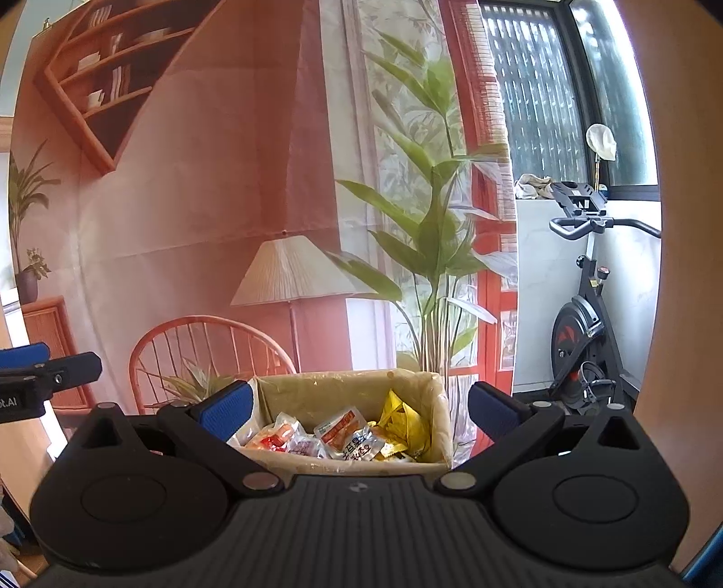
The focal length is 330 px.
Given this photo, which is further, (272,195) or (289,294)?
(289,294)

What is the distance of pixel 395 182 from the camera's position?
609mm

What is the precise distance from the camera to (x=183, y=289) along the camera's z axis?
59.6cm

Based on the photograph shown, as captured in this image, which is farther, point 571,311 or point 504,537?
point 571,311

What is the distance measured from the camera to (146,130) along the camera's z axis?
0.510 metres

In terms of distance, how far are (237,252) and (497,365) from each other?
0.610 meters

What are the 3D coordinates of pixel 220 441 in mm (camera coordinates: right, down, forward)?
(-32, 33, 69)

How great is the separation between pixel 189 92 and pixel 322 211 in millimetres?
370

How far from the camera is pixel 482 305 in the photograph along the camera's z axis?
27.15 inches

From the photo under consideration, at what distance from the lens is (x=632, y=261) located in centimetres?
107.7

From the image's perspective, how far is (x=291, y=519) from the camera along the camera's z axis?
0.151 ft

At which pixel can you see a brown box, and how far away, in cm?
[353, 388], 50.4 cm

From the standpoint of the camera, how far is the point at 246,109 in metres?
0.537

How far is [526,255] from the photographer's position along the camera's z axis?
1.504 metres

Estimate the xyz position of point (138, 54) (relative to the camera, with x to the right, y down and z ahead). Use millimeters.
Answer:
(-470, -524, 458)

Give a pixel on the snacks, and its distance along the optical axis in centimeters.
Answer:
(343, 436), 38.9 centimeters

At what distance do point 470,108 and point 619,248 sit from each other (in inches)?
39.70

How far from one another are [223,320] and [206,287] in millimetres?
74

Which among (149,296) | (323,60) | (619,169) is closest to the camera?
(323,60)
